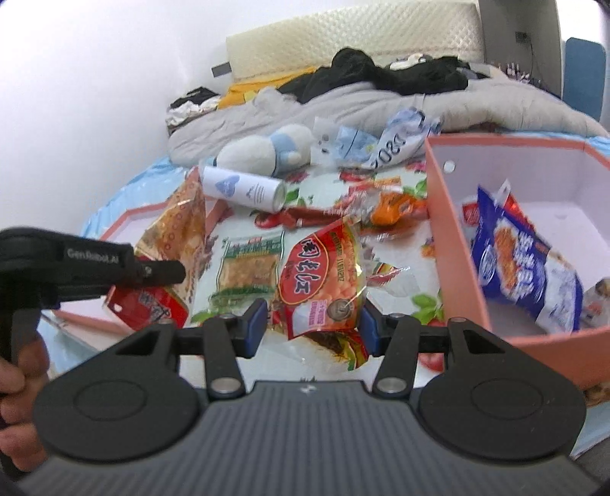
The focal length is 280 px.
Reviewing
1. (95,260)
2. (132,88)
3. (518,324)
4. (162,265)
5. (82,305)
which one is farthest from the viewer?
(132,88)

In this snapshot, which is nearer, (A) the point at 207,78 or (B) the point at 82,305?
(B) the point at 82,305

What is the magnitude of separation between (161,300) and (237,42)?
2139 millimetres

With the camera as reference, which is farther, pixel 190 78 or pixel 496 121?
pixel 190 78

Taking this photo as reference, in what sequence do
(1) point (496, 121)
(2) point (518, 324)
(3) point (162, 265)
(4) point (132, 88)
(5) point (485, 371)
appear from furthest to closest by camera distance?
(4) point (132, 88) → (1) point (496, 121) → (2) point (518, 324) → (3) point (162, 265) → (5) point (485, 371)

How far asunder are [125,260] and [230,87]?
2050 millimetres

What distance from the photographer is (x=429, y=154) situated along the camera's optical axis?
13.00 inches

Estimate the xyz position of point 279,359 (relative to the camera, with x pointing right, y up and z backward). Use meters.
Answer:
(-0.032, -0.131, -0.274)

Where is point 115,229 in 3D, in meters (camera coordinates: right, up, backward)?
(-0.498, 0.013, -0.597)

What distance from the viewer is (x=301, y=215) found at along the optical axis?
0.456 m

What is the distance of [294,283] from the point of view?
136mm

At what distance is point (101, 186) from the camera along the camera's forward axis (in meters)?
1.252

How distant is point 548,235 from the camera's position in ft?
1.007

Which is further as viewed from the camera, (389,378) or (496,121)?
(496,121)

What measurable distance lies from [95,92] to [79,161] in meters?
0.429

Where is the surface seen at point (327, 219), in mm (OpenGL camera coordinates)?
(28, 23, -444)

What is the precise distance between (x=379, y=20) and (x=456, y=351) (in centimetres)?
206.3

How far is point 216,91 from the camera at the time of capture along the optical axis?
2004mm

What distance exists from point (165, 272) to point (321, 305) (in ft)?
0.373

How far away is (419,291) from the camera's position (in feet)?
1.005

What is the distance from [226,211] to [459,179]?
17.56 inches

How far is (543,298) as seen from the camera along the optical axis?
0.184 meters

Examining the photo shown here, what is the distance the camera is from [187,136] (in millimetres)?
1040
